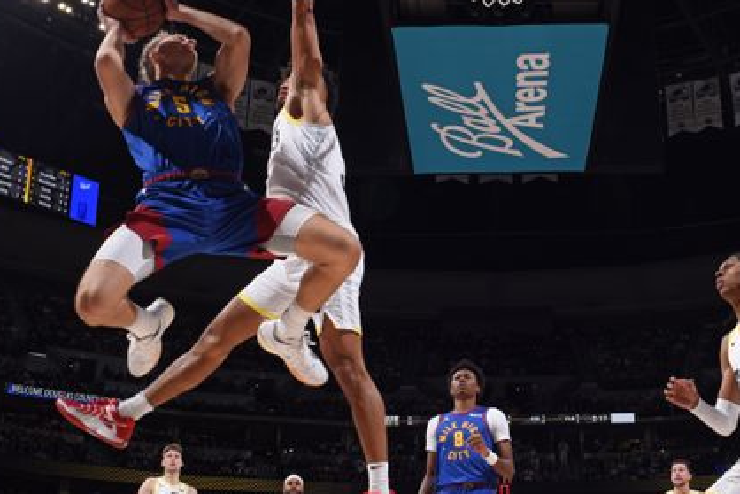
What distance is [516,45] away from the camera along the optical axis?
16.9 metres

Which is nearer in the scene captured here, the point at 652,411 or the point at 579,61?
the point at 579,61

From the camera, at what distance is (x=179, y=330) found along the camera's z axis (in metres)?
40.2

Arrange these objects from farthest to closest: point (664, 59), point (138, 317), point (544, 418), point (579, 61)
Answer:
point (544, 418) → point (664, 59) → point (579, 61) → point (138, 317)

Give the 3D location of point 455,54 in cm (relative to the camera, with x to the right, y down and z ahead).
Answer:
(141, -315, 1722)

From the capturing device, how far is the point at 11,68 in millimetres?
32809

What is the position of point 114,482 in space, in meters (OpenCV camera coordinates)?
(-8.51, 7.91, 36.49)

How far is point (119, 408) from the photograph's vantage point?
585cm

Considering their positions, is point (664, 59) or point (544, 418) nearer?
point (664, 59)

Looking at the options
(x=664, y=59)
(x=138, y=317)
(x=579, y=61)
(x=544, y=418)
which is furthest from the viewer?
(x=544, y=418)

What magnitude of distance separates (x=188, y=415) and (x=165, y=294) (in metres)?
5.05

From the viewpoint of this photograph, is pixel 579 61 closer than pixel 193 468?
Yes

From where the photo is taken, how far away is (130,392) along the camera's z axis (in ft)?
122

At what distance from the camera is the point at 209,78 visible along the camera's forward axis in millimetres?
5915

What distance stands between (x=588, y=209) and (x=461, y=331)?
6.73 meters

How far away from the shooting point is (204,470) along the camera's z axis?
116ft

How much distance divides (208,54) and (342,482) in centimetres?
1497

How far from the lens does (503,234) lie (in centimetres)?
3926

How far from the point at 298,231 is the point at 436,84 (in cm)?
1287

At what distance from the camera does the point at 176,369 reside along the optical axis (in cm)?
578

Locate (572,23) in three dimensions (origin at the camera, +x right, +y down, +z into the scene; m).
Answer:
(3.20, -3.53, 16.48)

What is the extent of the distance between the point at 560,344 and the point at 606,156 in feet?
75.4

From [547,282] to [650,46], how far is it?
22.6 meters
